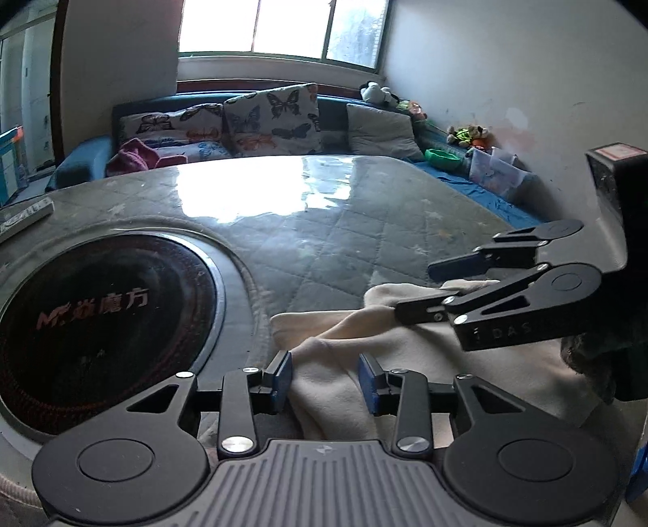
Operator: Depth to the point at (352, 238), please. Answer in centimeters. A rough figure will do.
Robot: 30 cm
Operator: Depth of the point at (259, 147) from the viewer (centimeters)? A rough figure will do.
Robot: 152 cm
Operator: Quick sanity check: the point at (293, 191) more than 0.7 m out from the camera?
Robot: No
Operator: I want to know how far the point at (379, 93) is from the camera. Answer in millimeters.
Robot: 1894 mm
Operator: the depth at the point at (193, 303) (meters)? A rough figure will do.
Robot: 0.21 m
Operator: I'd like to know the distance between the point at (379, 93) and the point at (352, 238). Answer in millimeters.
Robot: 2149 mm
